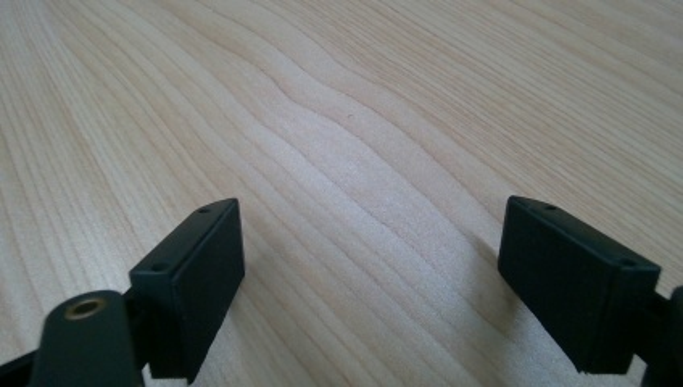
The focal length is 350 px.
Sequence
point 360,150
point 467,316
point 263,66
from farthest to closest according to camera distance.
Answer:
point 263,66 > point 360,150 > point 467,316

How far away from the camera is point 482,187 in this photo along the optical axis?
117 millimetres

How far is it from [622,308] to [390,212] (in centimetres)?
6.4

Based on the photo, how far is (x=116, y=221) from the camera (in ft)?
0.36

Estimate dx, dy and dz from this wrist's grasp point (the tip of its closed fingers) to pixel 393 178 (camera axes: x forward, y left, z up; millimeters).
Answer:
(6, -9, 12)

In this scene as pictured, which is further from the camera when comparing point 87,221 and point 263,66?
point 263,66

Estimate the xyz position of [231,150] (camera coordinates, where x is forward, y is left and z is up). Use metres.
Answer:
(0.123, 0.039, 0.015)

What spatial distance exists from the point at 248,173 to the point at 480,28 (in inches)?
4.82

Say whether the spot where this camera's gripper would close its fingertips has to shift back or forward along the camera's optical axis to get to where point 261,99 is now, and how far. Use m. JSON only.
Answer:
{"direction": "forward", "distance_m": 0.023}

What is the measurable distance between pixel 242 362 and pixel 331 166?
6.5 cm

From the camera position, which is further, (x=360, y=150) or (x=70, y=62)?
(x=70, y=62)

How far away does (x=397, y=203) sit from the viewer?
11.4 centimetres

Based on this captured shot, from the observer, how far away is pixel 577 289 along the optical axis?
65 millimetres

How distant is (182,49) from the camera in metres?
0.15

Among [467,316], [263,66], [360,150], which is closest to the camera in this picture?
[467,316]

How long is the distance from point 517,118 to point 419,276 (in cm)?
7.4

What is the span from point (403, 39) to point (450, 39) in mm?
21

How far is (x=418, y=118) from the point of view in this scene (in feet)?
0.43

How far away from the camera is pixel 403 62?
0.480 feet

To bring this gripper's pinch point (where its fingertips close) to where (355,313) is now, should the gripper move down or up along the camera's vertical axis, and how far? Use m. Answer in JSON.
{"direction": "down", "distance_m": 0.027}

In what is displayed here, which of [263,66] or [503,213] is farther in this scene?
[263,66]

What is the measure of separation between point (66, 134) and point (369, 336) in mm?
127

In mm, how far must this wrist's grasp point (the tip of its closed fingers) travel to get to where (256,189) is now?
38

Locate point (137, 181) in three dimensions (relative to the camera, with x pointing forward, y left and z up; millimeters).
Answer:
(117, 68, 4)

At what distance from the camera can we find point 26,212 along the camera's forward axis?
0.11 metres

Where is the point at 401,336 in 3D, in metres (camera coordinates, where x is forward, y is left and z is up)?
(0.094, -0.016, -0.039)

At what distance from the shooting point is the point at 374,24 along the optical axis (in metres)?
0.16
